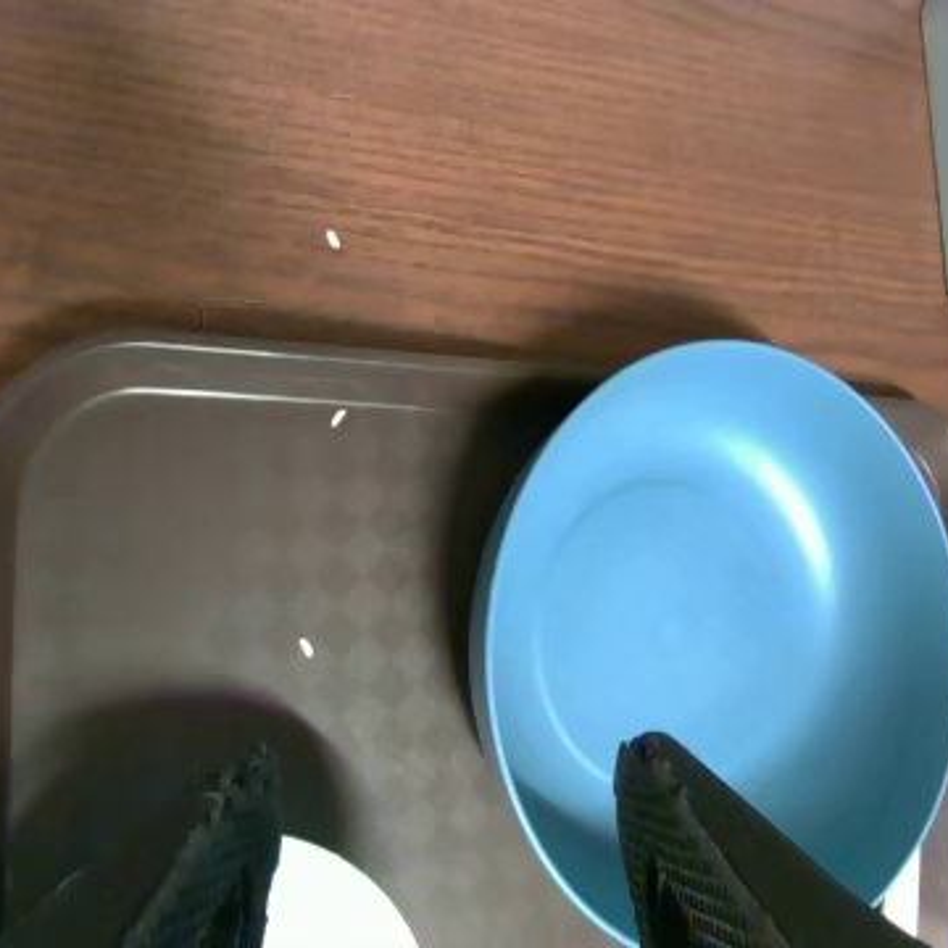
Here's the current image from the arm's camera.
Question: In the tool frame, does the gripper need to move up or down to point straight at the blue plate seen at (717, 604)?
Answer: Down.

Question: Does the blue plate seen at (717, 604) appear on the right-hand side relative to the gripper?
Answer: Yep.

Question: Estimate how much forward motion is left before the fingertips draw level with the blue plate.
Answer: ~20.4 cm.

